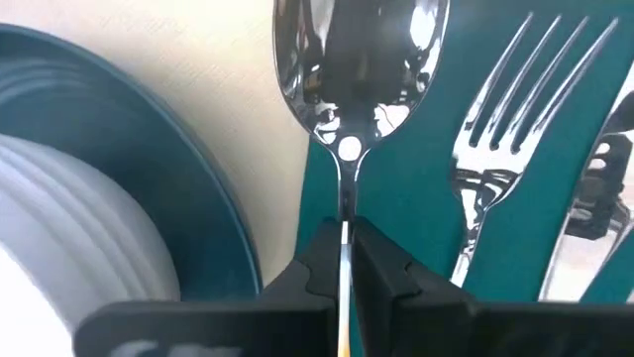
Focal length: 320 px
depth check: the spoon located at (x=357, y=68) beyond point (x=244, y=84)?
Nope.
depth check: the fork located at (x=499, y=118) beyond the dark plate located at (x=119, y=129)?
Nope.
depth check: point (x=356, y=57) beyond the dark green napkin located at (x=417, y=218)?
Nope.
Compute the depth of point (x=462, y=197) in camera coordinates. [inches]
4.8 in.
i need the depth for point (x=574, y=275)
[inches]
4.7 in.
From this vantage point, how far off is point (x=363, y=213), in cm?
13.0 cm.
